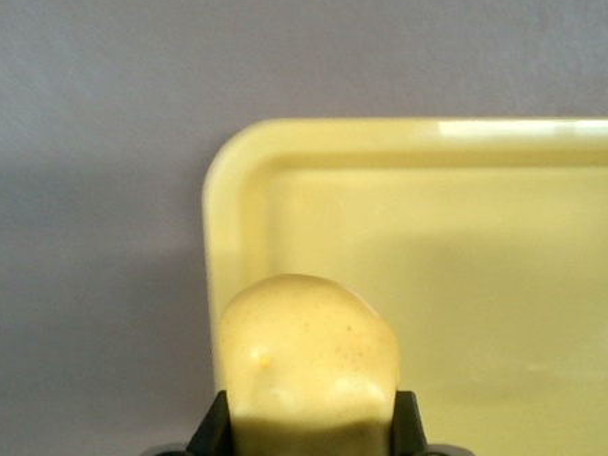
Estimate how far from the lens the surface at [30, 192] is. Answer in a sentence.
In this image, the depth of the surface at [30, 192] is roughly 27.4 cm.
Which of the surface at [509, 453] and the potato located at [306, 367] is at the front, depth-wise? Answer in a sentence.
In the depth comparison of the surface at [509, 453] and the potato located at [306, 367], the closer one is the potato located at [306, 367].
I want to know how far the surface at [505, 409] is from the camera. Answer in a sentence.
The estimated depth of the surface at [505, 409] from the camera is 28.5 cm.
